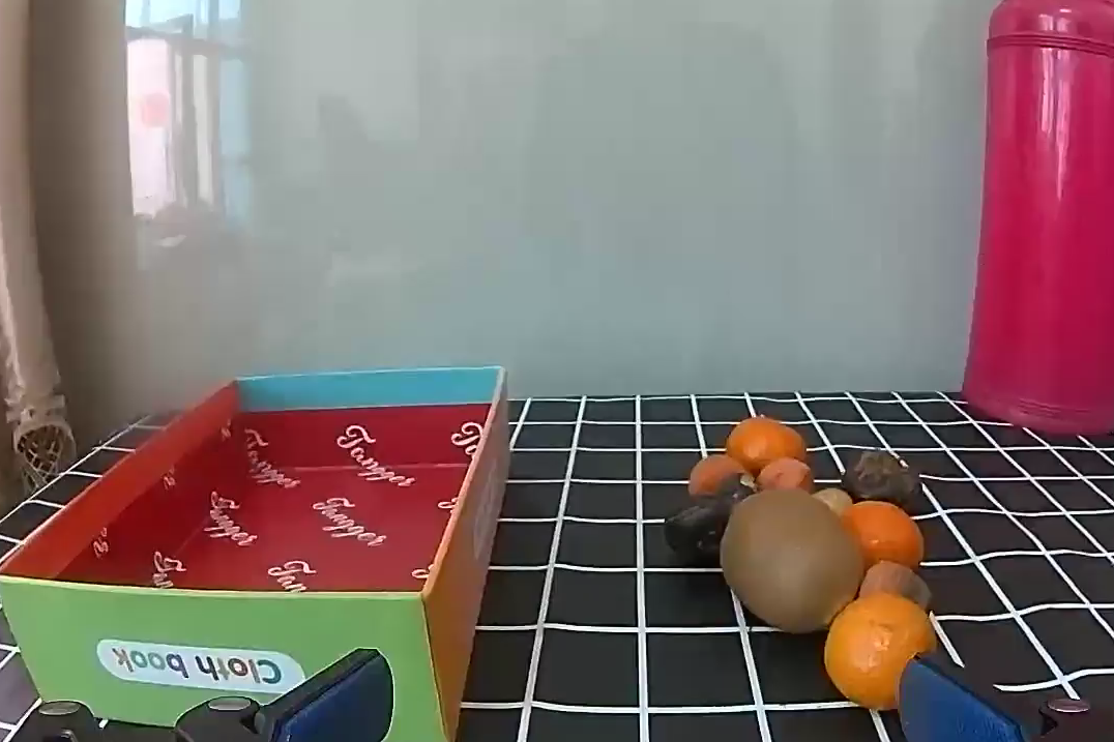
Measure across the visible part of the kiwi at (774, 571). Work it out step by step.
Physical size ≈ 5.0 cm
Opposite edges: (743, 605), (833, 511)
Size in pixels = √((833 − 743)² + (605 − 511)²) = 130 px
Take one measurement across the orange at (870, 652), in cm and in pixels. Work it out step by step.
Physical size ≈ 3.8 cm
Opposite edges: (843, 694), (906, 599)
Size in pixels = √((906 − 843)² + (694 − 599)²) = 114 px
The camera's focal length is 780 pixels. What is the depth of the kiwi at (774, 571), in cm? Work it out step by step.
Depth = focal length × physical size ÷ size in pixels = 780 × 5.0 ÷ 130 = 30.0 cm
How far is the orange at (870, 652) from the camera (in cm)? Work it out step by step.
Depth = focal length × physical size ÷ size in pixels = 780 × 3.8 ÷ 114 = 26.0 cm
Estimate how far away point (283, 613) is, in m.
0.203
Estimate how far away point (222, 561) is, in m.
0.330
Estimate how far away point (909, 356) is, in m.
0.605
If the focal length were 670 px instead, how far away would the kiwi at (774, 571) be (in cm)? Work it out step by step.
Depth = focal length × physical size ÷ size in pixels = 670 × 5.0 ÷ 130 = 25.8 cm
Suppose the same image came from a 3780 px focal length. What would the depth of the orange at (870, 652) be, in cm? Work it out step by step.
Depth = focal length × physical size ÷ size in pixels = 3780 × 3.8 ÷ 114 = 126.0 cm
